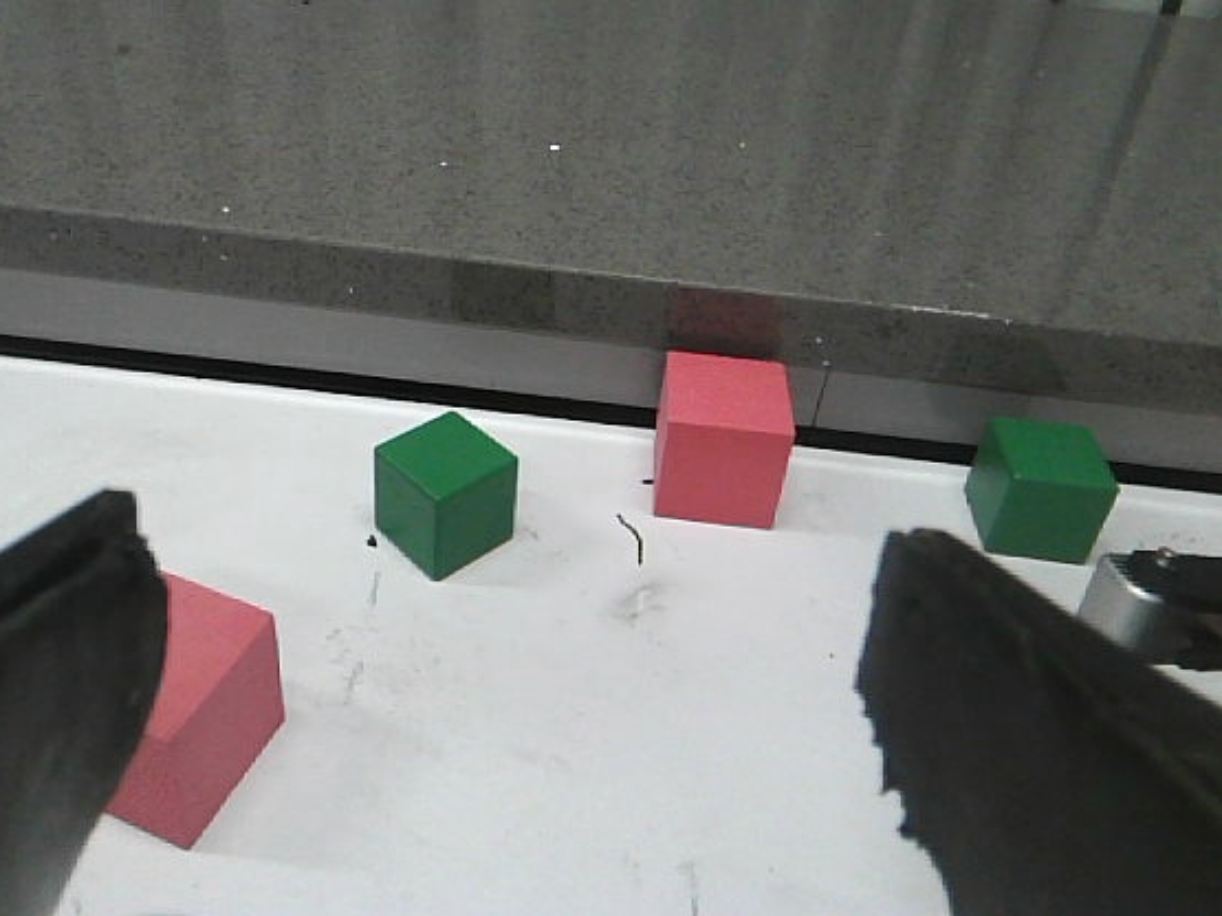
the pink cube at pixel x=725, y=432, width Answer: ~62 mm
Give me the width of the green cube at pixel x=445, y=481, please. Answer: ~71 mm
